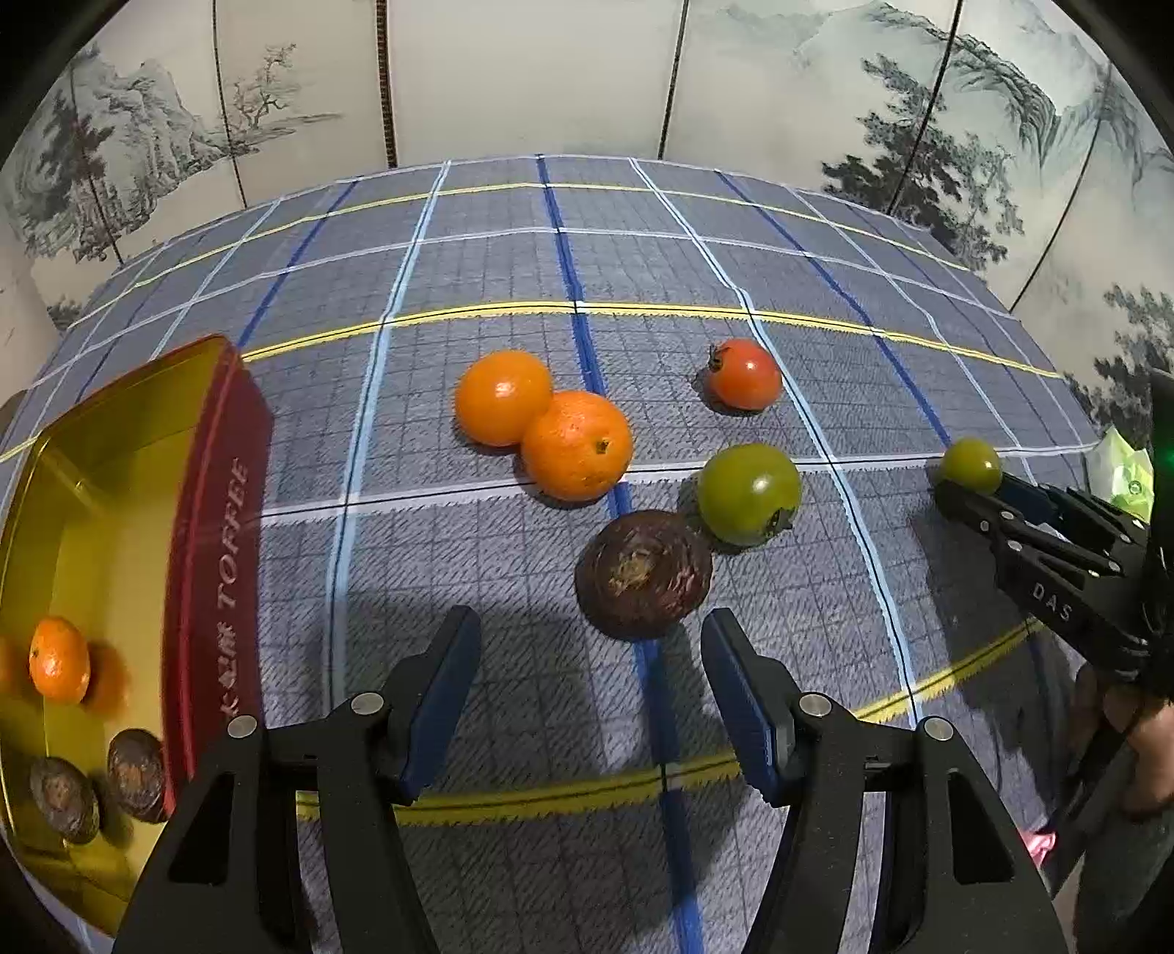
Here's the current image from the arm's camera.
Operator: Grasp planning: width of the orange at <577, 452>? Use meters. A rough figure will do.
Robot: 0.03
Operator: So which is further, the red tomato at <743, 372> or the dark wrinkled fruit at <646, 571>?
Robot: red tomato
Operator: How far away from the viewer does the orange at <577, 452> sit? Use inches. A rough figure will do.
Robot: 6
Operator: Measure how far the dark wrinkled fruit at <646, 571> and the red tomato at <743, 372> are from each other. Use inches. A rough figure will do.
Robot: 4
